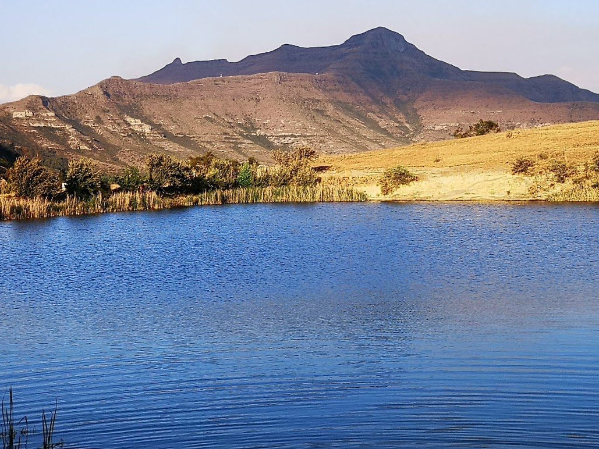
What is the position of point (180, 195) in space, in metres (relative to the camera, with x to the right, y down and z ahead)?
(-6.87, -1.72, 52.70)

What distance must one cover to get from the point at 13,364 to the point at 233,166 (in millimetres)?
47445

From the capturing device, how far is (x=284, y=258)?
26626 millimetres

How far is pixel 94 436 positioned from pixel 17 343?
5.74 metres

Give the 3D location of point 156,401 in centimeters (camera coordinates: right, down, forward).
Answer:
(-179, 220, 1156)

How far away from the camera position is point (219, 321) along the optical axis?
1703cm

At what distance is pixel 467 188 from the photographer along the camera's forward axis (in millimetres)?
52580

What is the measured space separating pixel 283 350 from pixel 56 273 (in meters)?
11.5

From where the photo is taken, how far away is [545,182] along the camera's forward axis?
50910 mm

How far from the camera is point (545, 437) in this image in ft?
32.2

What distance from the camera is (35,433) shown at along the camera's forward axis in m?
10.2

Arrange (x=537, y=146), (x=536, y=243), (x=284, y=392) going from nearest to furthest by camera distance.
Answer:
1. (x=284, y=392)
2. (x=536, y=243)
3. (x=537, y=146)

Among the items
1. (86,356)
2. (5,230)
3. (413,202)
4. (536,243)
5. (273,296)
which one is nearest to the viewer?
(86,356)

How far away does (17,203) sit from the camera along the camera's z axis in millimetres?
43023

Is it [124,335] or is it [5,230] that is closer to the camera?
[124,335]

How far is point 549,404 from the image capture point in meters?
11.0

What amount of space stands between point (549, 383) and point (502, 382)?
1.98 feet

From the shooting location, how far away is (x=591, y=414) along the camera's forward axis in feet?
34.9

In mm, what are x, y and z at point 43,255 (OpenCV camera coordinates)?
(-7901, 947, 28237)

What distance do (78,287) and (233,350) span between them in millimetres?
8398

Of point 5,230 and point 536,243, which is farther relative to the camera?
point 5,230

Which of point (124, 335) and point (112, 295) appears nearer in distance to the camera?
point (124, 335)

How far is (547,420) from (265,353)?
5.04 m
